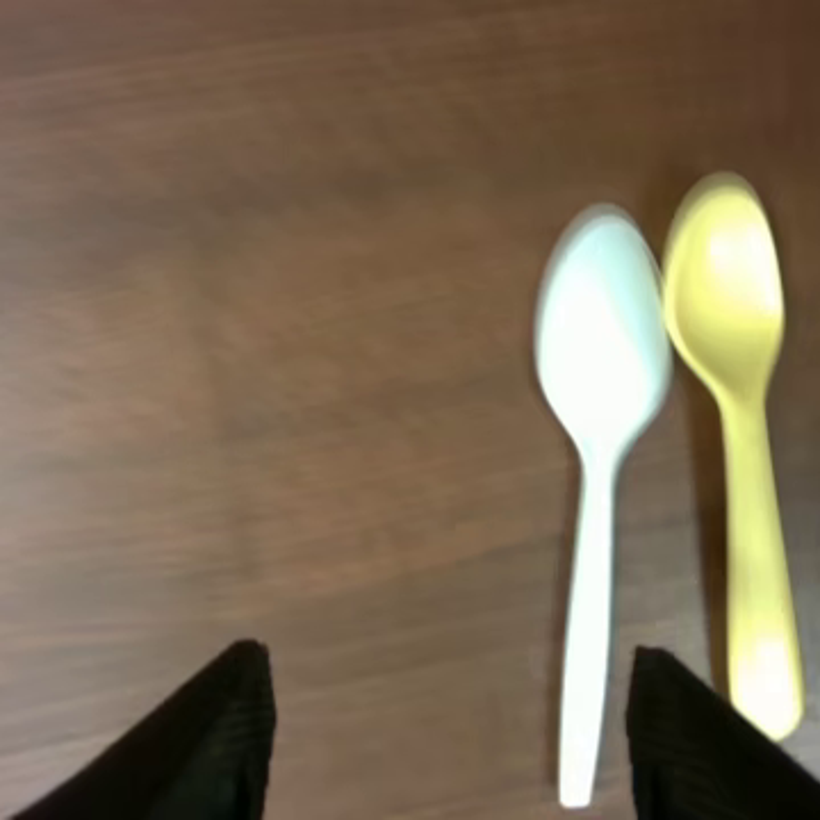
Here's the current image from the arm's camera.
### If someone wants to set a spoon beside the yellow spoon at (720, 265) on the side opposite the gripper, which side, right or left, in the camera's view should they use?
right

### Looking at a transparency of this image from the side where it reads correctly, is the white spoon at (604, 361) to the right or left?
right

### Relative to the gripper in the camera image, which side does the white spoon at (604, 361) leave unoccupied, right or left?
left

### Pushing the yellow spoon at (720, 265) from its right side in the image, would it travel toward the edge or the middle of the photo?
the middle

